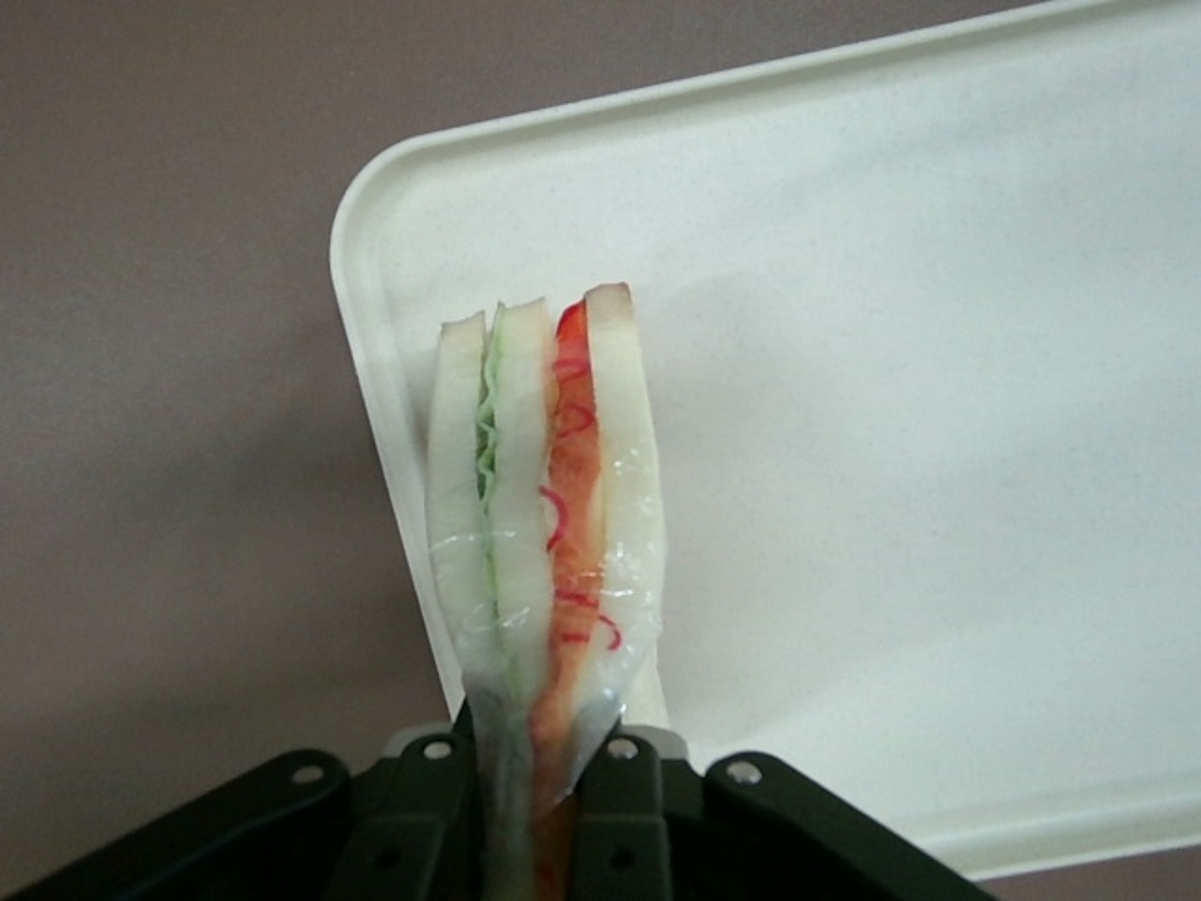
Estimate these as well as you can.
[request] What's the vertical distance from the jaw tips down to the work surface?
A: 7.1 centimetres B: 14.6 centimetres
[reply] A
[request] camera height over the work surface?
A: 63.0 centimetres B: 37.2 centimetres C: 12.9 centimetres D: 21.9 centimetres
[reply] D
